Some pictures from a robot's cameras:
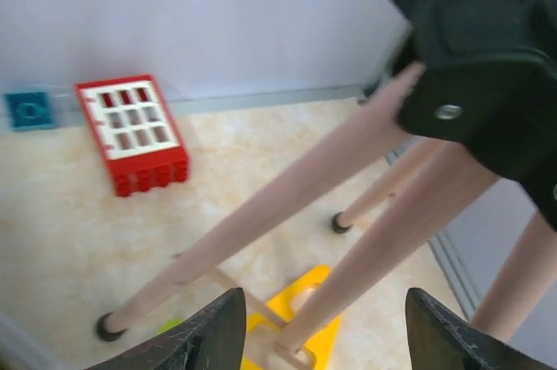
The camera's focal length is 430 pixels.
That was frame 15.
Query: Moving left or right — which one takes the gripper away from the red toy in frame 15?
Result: Right
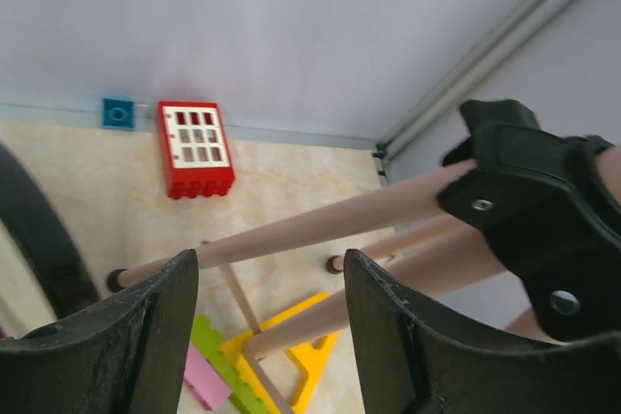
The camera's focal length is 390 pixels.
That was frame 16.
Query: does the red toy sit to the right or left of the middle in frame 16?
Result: Left
